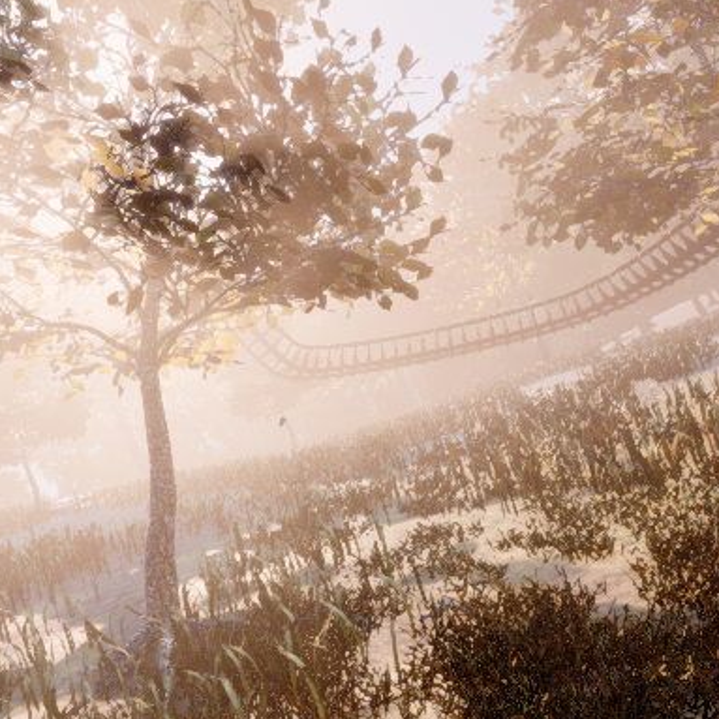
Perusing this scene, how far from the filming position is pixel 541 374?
182ft

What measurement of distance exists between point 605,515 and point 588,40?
16.2m

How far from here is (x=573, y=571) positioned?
32.0ft

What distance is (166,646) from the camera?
10094mm

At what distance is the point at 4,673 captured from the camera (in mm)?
10946

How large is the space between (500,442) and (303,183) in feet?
49.6

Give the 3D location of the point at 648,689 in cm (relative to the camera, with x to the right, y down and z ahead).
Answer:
(260, 299, 542)

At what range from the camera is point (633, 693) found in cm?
565

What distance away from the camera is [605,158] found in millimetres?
22961

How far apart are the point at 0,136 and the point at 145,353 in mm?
4928

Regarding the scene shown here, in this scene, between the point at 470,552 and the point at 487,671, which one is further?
the point at 470,552

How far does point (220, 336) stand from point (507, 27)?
209 feet

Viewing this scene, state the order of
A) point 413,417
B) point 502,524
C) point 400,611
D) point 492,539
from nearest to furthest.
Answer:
1. point 400,611
2. point 492,539
3. point 502,524
4. point 413,417

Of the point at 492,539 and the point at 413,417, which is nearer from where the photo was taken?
the point at 492,539

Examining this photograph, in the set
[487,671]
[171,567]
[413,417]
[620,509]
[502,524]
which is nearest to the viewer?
[487,671]

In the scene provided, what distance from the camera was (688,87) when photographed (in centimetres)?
2047

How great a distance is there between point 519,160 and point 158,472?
2040 centimetres

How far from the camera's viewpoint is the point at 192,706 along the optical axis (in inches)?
316

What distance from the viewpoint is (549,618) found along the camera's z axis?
24.5 feet

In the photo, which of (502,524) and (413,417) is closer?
(502,524)

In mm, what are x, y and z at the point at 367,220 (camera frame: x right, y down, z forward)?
(115, -2398, 10524)

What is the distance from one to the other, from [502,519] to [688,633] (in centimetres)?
793

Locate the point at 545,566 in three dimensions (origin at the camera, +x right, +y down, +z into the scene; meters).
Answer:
(3.19, 3.58, 10.37)
